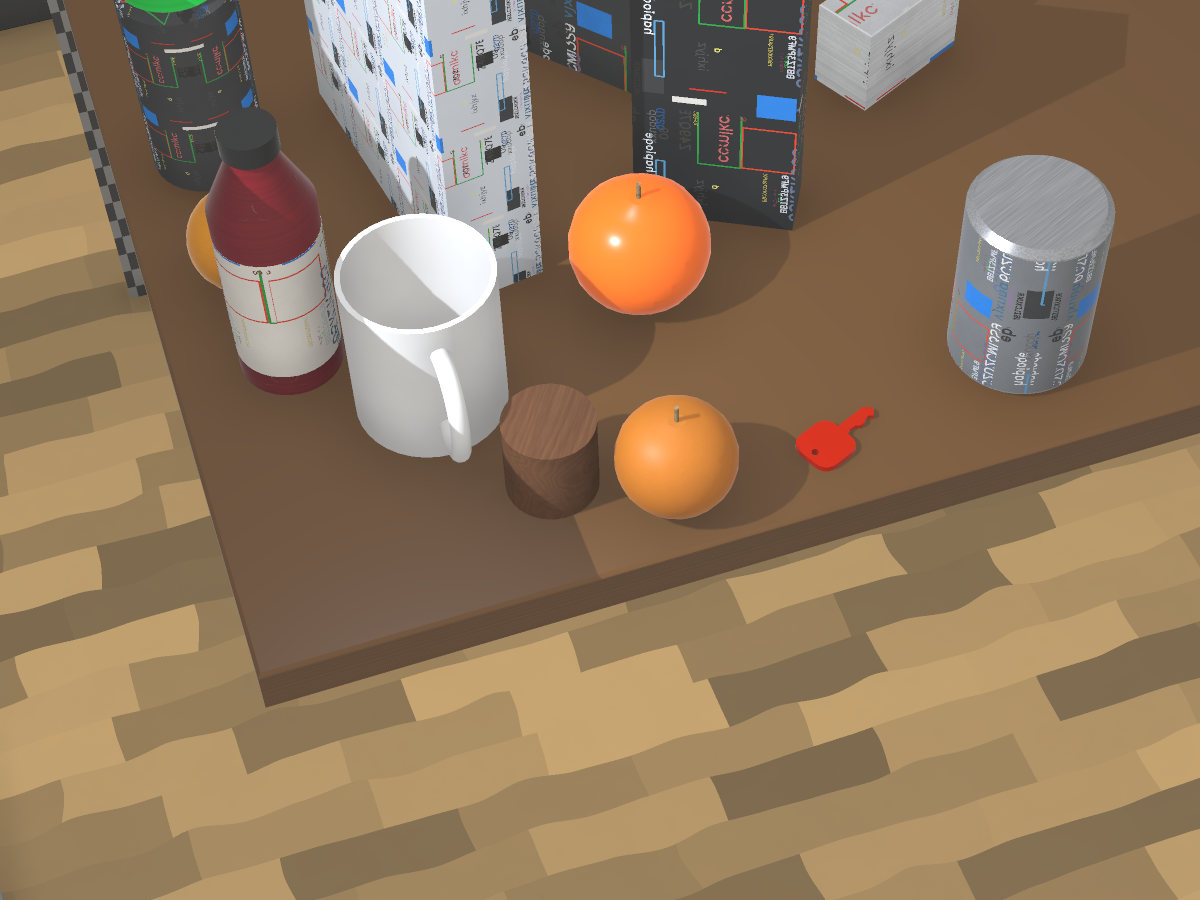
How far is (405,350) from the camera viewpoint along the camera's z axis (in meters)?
1.12

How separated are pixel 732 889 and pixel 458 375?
3.252 ft

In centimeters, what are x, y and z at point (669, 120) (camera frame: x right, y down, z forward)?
(3.8, -17.8, 122.7)

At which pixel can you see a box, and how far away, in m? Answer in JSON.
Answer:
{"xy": [879, 43], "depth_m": 1.300}

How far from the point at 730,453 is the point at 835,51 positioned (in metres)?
0.31

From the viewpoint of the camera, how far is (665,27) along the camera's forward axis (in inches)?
46.31

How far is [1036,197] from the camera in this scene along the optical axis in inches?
44.69

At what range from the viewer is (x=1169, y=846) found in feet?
6.66

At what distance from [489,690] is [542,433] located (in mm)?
1051

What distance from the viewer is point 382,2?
114.7 centimetres

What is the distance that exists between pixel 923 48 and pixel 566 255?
25.6 centimetres

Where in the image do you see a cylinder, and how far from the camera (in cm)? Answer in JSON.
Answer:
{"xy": [550, 451], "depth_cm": 112.1}

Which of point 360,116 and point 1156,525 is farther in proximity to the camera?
point 1156,525

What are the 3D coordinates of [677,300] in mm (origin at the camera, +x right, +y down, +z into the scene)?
(41, -80, 1215)

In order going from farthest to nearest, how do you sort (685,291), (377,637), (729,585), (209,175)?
1. (729,585)
2. (209,175)
3. (685,291)
4. (377,637)

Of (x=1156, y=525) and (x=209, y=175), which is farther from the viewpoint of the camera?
(x=1156, y=525)

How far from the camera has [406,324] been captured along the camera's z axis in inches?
47.86

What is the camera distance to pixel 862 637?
2.17 meters

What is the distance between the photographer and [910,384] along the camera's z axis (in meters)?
1.21
